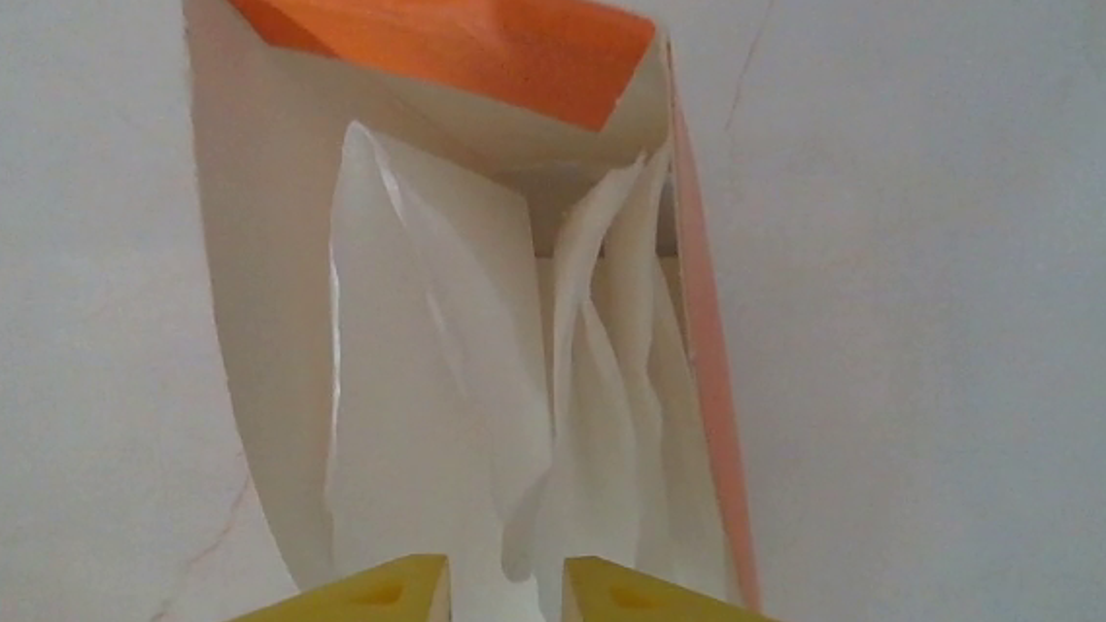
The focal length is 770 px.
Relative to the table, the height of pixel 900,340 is 0.0cm.
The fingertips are 11.1cm off the table.
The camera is 20.5cm above the table.
